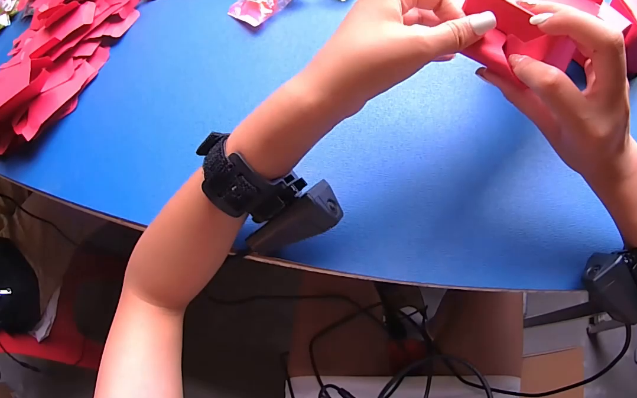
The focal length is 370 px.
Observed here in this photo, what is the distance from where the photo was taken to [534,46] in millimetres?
172

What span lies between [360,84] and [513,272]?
0.188 m

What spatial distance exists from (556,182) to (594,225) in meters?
0.054

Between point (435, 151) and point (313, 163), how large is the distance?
10.5 centimetres

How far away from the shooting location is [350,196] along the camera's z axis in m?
0.295

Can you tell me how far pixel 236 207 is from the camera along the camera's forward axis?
226 mm

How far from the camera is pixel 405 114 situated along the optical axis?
0.318 meters

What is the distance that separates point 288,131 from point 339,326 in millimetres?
413

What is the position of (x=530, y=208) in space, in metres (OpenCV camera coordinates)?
(0.175, 0.012, 0.267)

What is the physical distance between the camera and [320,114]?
19.7cm

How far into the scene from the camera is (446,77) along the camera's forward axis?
32.6cm

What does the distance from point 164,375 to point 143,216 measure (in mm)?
150

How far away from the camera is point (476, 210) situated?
27.4cm

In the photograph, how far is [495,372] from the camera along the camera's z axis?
1.546 feet

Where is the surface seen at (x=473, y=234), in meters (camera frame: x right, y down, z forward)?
(0.120, 0.030, 0.268)

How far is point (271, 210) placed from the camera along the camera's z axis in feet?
0.806

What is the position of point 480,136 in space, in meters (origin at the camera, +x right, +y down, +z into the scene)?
(0.143, -0.054, 0.297)

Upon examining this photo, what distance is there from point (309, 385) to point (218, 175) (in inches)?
16.59
